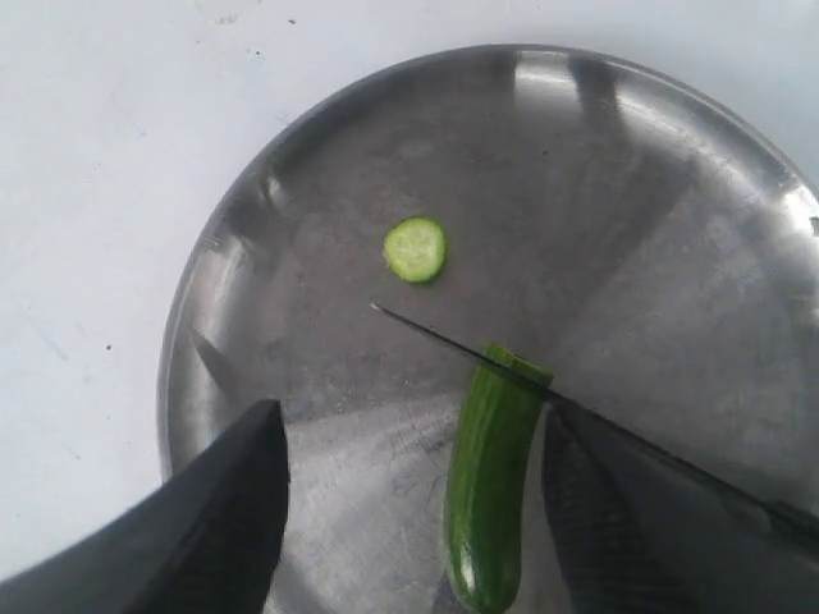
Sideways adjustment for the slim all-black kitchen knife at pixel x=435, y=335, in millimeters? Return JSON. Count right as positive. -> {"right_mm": 9}
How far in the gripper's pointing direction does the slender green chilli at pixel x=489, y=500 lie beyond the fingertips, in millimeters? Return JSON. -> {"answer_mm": 59}
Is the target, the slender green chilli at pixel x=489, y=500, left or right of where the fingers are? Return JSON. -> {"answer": "right"}
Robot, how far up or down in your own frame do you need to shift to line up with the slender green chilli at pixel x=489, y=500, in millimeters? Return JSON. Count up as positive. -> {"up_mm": -62}
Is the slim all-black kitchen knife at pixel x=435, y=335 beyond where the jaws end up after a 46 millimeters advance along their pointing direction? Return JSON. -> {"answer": true}
